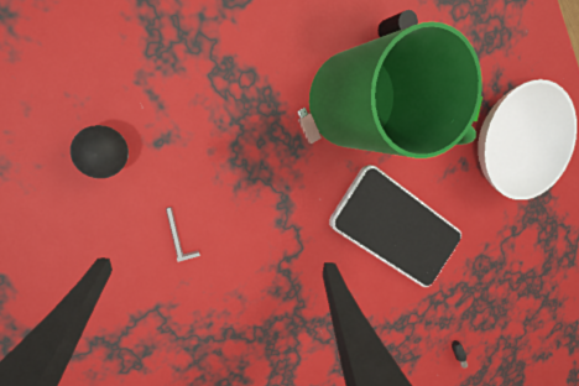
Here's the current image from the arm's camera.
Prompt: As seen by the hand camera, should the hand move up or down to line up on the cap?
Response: up

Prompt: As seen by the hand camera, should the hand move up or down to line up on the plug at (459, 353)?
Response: down

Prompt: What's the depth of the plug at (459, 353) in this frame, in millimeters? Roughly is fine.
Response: 400

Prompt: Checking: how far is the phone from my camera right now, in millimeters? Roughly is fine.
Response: 347

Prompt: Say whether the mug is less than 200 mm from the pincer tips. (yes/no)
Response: no

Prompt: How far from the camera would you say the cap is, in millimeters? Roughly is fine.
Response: 285

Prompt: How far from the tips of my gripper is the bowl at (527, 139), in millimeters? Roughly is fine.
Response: 429

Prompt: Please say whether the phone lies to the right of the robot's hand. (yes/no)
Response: yes

